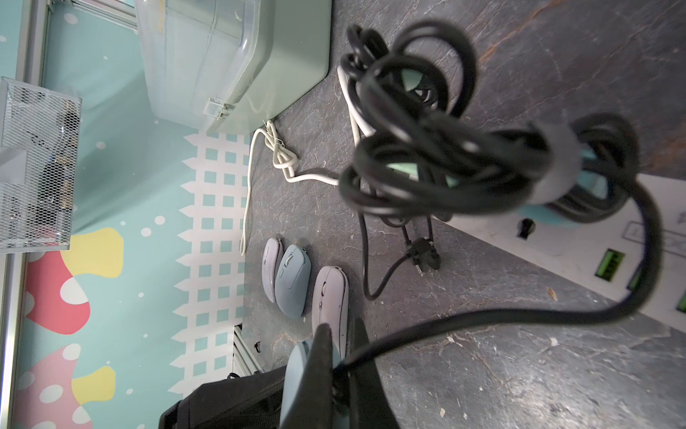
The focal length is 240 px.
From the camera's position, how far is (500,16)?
16.9 centimetres

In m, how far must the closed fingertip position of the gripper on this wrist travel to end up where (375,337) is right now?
0.176

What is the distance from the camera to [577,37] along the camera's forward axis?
0.137 metres

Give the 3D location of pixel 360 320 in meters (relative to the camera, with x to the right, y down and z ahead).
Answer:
(0.011, 0.047, 0.108)

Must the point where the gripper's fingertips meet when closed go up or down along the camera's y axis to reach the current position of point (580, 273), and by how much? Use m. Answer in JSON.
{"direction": "up", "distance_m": 0.022}

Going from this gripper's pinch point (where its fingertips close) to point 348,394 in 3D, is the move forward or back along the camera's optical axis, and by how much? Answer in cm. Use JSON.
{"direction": "back", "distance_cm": 2.3}

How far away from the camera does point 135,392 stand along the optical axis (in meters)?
0.569

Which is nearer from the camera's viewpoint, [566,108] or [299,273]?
[566,108]

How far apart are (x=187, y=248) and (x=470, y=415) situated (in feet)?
2.228

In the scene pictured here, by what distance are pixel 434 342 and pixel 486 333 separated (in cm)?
4.4

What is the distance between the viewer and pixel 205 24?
0.841 ft

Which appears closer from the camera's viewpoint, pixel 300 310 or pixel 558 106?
pixel 558 106

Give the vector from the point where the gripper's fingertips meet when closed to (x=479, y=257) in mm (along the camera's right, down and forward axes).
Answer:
(103, -17, 78)

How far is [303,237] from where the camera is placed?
387 mm

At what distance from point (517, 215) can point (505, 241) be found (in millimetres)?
15

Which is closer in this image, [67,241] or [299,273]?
[299,273]

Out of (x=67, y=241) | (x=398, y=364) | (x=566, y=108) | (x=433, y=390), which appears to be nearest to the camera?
(x=566, y=108)

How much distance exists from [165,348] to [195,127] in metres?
0.517

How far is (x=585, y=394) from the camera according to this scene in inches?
5.02

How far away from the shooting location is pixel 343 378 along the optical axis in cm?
7.3

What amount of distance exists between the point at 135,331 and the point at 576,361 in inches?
30.68

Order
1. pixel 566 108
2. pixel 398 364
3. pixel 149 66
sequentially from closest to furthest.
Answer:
pixel 566 108 < pixel 398 364 < pixel 149 66

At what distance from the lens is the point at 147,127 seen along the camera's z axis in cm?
59.5

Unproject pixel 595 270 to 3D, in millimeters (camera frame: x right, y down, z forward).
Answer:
(115, 26, 106)

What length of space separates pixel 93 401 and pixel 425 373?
2.441 ft

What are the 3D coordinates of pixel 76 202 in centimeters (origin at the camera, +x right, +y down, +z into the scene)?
(-56.6, -1.0, 52.0)

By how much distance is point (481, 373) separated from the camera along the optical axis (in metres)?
0.168
